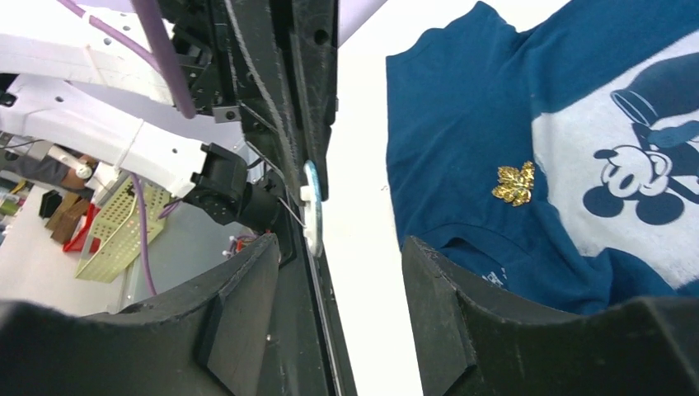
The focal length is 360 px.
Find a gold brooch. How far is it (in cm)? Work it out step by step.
Pixel: (513, 191)
Endpoints: (499, 178), (532, 186)
Size in the image = √((532 - 499)² + (186 - 178)²) = 34 px
True size ≈ 3.0 cm
Depth = focal length × true size / size in the image = 360 × 3.0 / 34 = 31.8 cm
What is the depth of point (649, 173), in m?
0.265
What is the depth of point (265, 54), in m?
0.169
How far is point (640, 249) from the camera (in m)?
0.248
